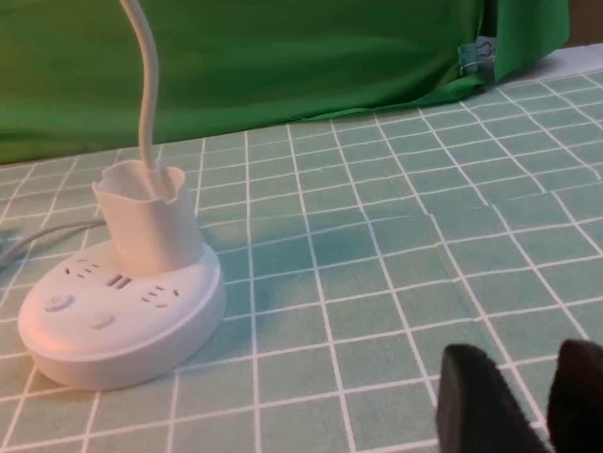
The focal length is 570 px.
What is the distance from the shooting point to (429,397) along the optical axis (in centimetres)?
30.9

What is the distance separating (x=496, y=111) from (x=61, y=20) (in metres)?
0.45

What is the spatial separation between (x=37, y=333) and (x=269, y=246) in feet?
0.57

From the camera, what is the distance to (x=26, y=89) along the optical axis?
62.3cm

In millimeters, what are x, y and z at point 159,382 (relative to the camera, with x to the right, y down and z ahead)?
(-86, 95, 345)

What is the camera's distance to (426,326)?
35.4 cm

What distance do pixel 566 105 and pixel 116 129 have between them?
476 millimetres

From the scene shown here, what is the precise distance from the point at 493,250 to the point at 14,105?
0.52m

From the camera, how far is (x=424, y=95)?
616 millimetres

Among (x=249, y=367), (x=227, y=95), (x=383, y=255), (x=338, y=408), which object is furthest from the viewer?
(x=227, y=95)

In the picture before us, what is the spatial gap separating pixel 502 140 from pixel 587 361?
1.541ft

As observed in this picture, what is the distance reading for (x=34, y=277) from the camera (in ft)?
1.50

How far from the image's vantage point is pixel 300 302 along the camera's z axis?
38.9cm

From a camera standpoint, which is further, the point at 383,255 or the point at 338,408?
the point at 383,255

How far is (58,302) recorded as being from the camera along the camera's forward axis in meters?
0.37

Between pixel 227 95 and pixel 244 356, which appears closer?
pixel 244 356

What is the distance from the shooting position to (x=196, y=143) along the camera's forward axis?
62.9cm

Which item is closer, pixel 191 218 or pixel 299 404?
pixel 299 404

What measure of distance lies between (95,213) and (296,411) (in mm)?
307

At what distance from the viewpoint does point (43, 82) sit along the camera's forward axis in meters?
0.62

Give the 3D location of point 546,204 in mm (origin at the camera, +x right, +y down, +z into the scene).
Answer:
(190, -17, 441)

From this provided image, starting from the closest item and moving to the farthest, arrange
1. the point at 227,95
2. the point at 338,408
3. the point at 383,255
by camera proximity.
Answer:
the point at 338,408 → the point at 383,255 → the point at 227,95

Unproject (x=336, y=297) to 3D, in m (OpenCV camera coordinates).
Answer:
(0.024, 0.049, 0.389)
